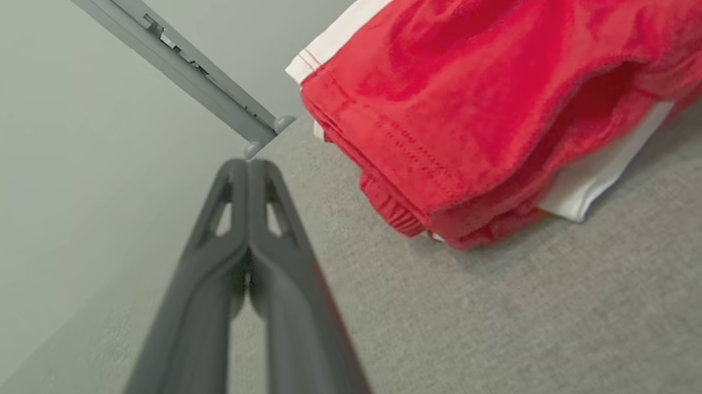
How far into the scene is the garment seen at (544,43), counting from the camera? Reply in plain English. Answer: Seen from the camera, the garment seen at (544,43) lies at a depth of 20.1 centimetres.
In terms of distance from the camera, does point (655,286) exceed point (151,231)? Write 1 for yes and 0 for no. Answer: 0
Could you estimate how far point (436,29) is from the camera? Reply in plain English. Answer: From where the picture was taken, point (436,29) is about 21.9 centimetres away.
